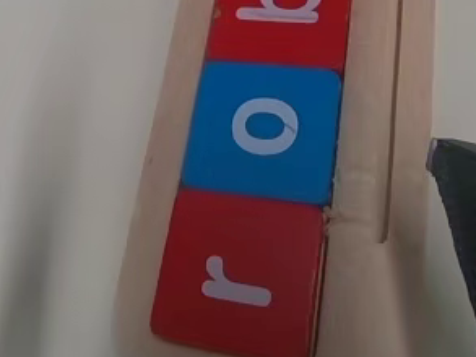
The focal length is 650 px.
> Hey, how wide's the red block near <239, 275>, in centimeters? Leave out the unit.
2.8
